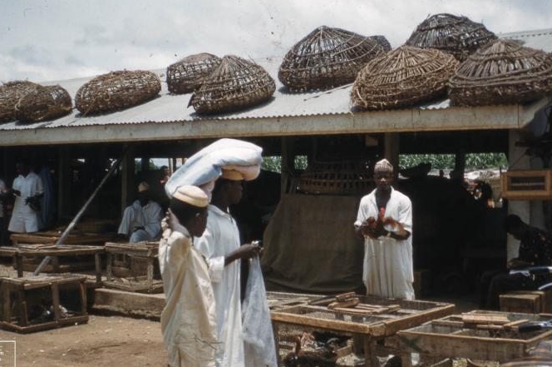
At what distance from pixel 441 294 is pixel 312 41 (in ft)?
13.5

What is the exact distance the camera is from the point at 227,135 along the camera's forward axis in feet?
33.2

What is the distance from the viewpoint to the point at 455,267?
428 inches

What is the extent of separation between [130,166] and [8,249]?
3558mm

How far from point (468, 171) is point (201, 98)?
19.4 metres

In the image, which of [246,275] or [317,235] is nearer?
[246,275]

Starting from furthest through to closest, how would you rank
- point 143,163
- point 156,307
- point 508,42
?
point 143,163 → point 156,307 → point 508,42

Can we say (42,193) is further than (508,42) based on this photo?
Yes

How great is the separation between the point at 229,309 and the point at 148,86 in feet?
31.6

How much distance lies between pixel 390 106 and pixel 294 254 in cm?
279

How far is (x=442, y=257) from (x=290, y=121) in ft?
10.7

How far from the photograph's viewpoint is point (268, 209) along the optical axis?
13430mm

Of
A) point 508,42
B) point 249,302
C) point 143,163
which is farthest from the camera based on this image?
point 143,163

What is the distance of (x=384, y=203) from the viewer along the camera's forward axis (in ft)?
24.2

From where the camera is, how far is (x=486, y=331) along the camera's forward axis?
5.79 m

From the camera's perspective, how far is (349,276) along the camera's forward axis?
377 inches

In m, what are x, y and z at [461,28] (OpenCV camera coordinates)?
(2.57, -2.14, 10.13)

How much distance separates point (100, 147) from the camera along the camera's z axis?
664 inches

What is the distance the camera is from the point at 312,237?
394 inches

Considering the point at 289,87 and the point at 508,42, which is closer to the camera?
the point at 508,42

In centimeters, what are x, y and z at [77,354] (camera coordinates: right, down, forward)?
(-211, 183, 796)

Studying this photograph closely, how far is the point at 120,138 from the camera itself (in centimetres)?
1147

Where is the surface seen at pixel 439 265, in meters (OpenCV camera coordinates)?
(2.39, 1.20, 10.76)
